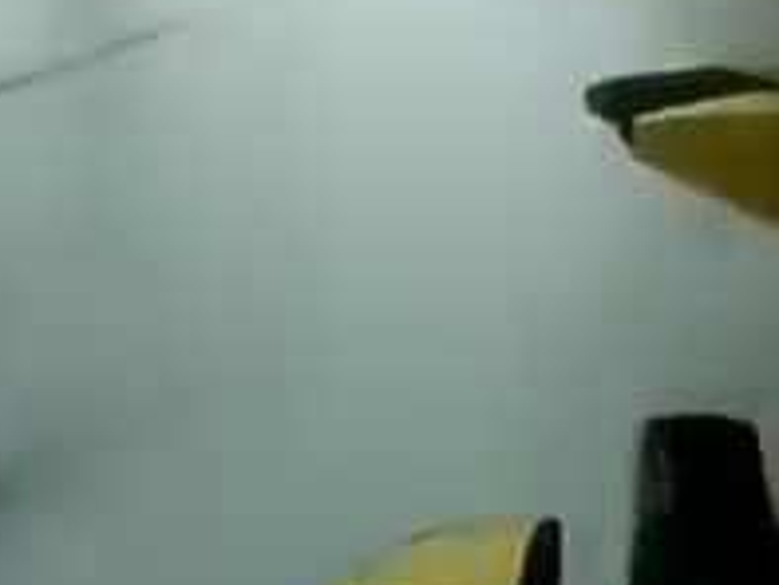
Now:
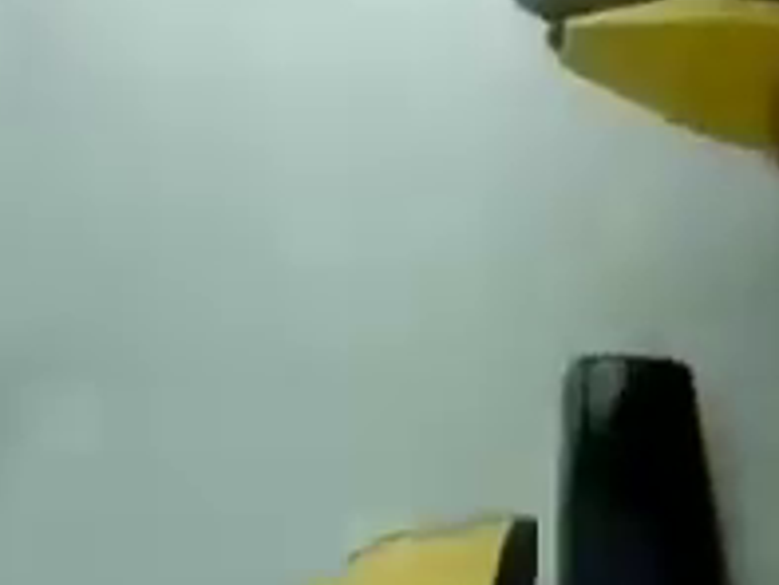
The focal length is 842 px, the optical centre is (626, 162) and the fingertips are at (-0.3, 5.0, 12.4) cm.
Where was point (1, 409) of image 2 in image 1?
[84, 454]
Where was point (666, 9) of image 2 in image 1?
[722, 105]
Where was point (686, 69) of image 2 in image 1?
[741, 157]
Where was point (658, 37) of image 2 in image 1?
[714, 128]
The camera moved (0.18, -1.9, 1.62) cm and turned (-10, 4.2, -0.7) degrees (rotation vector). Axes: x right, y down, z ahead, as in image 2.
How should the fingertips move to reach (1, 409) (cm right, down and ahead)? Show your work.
Match in image 1: (84, 454)
Lens distortion: noticeable, but triangulation still works here
Corrected for the turn = (84, 454) rotated by (10, -4.2, 0.7) degrees = (16, 301)
Shift in y = 301 − 409 = -108 px
Pixels from centre = 301 − 162 = 139 px
Depth = (focal length × move down − pixels from centre × move ahead) / shift = (842 × (-1.9) − 139 × 1.62) / (-108) = (-1599.8 − 225.18) / (-108) = -1824.98 / (-108) = 16.9 cm
Right of the camera ≈ -16.5 cm
Down from the camera ≈ 6.5 cm
Offset = (right, down, depth) − fingertips = (-16.5, 6.5, 16.9) − (-0.3, 5.0, 12.4) = (-16.2, 1.5, 4.5) cm
Between the fingers? no
